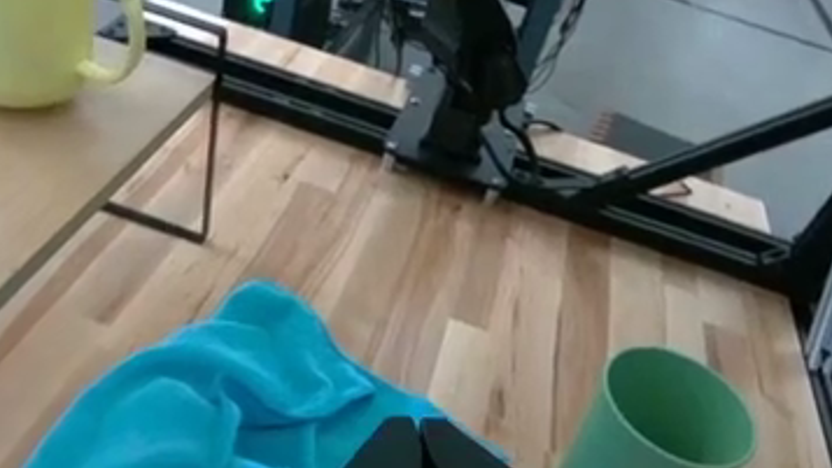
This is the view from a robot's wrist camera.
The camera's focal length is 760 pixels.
Query: Which half of the photo, left or right, would you crop off to keep the part of the blue cloth @ <238, 410>?
Result: right
Query: To spot the mug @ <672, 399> near the beginning of an edge-to-edge sweep of the photo, should the sweep begin at the left or right edge?
Result: right
